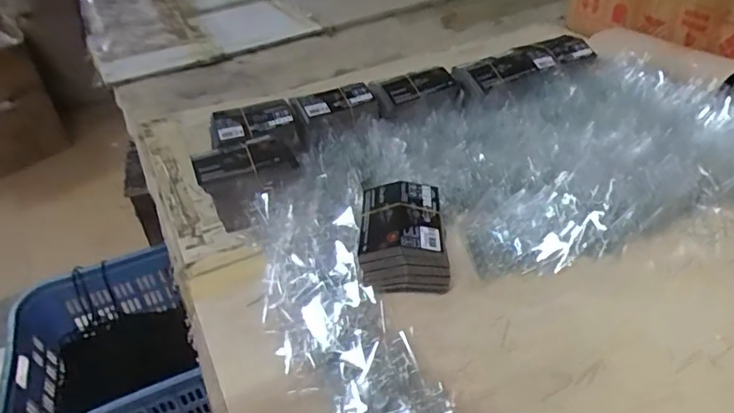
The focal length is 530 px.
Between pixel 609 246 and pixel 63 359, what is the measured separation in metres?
1.228

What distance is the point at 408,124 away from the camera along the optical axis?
26.85 inches

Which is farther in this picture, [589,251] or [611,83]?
[611,83]

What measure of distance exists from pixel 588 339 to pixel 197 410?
855 millimetres

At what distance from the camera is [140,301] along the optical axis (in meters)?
1.304

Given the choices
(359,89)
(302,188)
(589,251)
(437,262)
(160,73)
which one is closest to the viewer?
(437,262)

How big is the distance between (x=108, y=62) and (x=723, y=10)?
1067mm

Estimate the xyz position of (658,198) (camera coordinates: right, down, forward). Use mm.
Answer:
(290, -8, 532)

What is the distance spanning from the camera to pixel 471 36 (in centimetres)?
102.1

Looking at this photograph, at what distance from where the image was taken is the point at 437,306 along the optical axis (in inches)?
19.63

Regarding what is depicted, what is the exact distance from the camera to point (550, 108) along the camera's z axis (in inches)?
26.31

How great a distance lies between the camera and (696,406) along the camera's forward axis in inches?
16.15

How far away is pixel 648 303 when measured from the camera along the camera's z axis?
481 mm

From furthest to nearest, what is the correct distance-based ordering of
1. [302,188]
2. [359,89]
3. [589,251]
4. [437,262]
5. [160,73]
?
[160,73]
[359,89]
[302,188]
[589,251]
[437,262]

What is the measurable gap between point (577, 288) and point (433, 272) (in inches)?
5.53

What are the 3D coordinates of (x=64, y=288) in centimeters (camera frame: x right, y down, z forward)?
(-69.8, 18.8, 123.3)

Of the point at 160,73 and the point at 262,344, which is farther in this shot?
the point at 160,73

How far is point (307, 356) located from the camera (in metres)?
0.452

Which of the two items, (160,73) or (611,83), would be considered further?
(160,73)

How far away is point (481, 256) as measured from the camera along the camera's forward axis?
534mm

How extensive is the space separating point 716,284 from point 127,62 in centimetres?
108.0

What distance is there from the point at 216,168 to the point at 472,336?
325mm

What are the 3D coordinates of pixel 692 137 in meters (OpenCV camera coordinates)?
(0.372, -0.079, 0.611)
